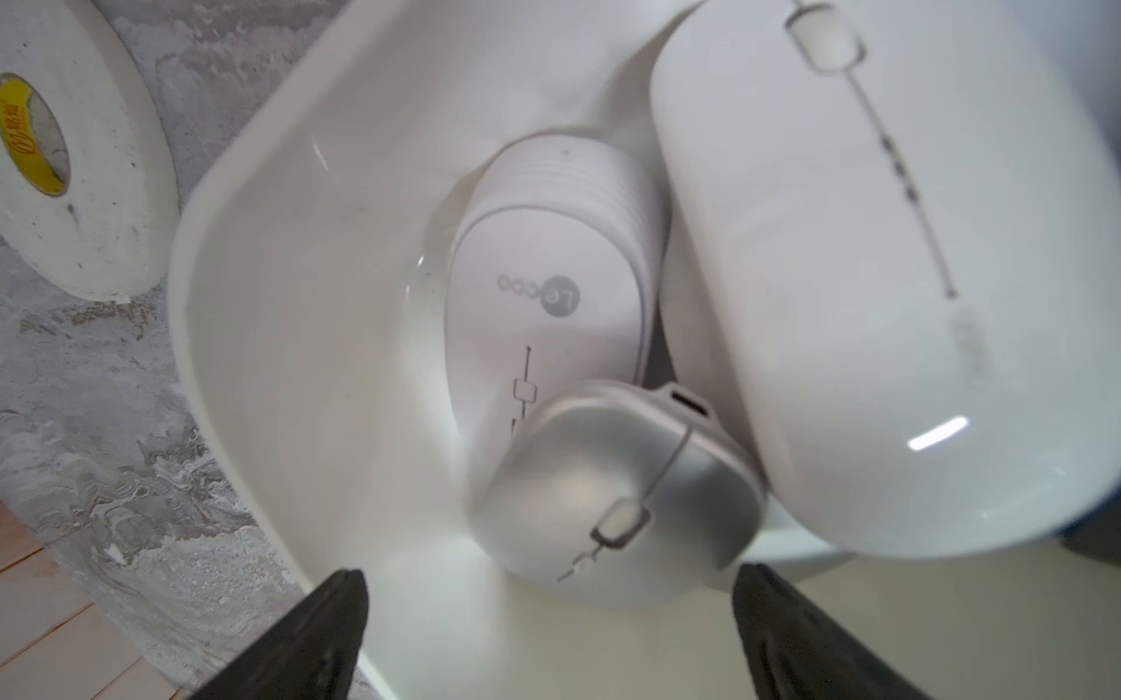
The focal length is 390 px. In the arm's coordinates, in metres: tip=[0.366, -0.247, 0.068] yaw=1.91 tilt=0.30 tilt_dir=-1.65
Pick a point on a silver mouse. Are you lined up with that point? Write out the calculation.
Silver mouse: pixel (620, 506)
Spot straight below the gripper: (591, 453)
Error right in the image ≈ 0.016 m
Error up in the image ≈ 0.020 m (measured in the arm's xy plane; from this camera angle, the point appears below the landing spot)
Image right, in the arm's axes = (cos(yaw), sin(yaw)) = (cos(1.91), sin(1.91)) = (-0.333, 0.943)
Image up, in the arm's axes = (-sin(yaw), cos(yaw)) = (-0.943, -0.333)
Move = error right * image right + error up * image up = 0.016 * (-0.333, 0.943) + 0.020 * (-0.943, -0.333) = (-0.024, 0.008) m
Goal = tip + move = (0.366, -0.247) + (-0.024, 0.008) = (0.342, -0.239) m
Distance to move = sqrt((-0.024)^2 + 0.008^2) = 0.025 m
Lined up (within 0.02 m)? 0.025 >= 0.02, so no
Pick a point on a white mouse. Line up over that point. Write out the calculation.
White mouse: pixel (893, 173)
Spot straight below the gripper: (591, 453)
Error right in the image ≈ 0.054 m
Error up in the image ≈ 0.085 m
Image right, in the arm's axes = (cos(yaw), sin(yaw)) = (cos(1.91), sin(1.91)) = (-0.333, 0.943)
Image up, in the arm's axes = (-sin(yaw), cos(yaw)) = (-0.943, -0.333)
Move = error right * image right + error up * image up = 0.054 * (-0.333, 0.943) + 0.085 * (-0.943, -0.333) = (-0.098, 0.023) m
Goal = tip + move = (0.366, -0.247) + (-0.098, 0.023) = (0.268, -0.224) m
Distance to move = sqrt((-0.098)^2 + 0.023^2) = 0.101 m
Lined up already (within 0.02 m)? 0.101 >= 0.02, so no
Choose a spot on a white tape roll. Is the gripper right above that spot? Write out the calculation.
White tape roll: pixel (95, 234)
Spot straight below the gripper: (591, 453)
Error right in the image ≈ -0.209 m
Error up in the image ≈ 0.071 m
Image right, in the arm's axes = (cos(yaw), sin(yaw)) = (cos(1.91), sin(1.91)) = (-0.333, 0.943)
Image up, in the arm's axes = (-sin(yaw), cos(yaw)) = (-0.943, -0.333)
Move = error right * image right + error up * image up = -0.209 * (-0.333, 0.943) + 0.071 * (-0.943, -0.333) = (0.003, -0.221) m
Goal = tip + move = (0.366, -0.247) + (0.003, -0.221) = (0.369, -0.468) m
Distance to move = sqrt(0.003^2 + (-0.221)^2) = 0.221 m
Lined up (within 0.02 m)? 0.221 >= 0.02, so no
